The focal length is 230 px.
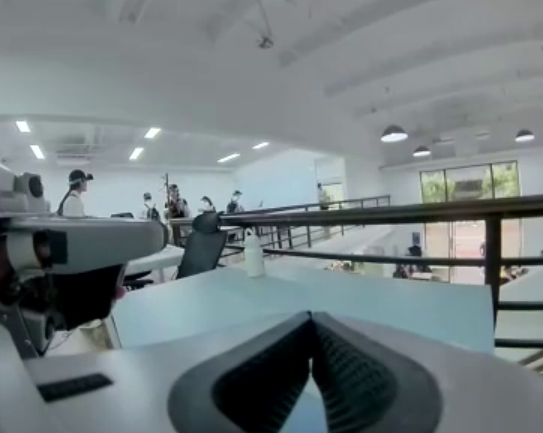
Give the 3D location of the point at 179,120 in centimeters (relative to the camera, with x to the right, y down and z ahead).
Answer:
(-128.0, -126.9, 288.7)

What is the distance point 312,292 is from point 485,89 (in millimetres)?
5663

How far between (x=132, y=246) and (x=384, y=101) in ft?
18.628

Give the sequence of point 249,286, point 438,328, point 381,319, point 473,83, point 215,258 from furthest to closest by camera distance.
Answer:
point 473,83
point 215,258
point 249,286
point 381,319
point 438,328

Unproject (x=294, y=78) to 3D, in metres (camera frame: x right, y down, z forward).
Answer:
(0.374, -2.666, 3.919)

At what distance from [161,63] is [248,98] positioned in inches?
55.95

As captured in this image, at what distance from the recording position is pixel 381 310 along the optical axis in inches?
21.89

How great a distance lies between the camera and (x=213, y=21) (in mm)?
2532

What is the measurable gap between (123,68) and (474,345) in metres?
3.606

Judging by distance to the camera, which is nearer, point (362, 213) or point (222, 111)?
point (362, 213)

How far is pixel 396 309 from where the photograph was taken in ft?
1.787

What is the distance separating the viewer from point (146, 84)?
8.195 ft

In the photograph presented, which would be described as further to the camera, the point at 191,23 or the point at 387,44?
the point at 387,44

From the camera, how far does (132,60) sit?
7.581 ft

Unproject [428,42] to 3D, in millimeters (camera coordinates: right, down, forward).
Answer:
(2528, -2965, 2605)

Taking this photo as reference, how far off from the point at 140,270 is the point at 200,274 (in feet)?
2.616

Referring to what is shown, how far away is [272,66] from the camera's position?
11.751 ft

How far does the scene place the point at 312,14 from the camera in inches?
98.19

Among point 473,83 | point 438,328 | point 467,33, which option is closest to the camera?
point 438,328

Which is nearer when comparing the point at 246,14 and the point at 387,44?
the point at 246,14

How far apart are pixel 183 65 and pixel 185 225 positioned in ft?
7.122

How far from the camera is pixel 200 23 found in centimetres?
254.5

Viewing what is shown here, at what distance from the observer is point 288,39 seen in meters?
3.086
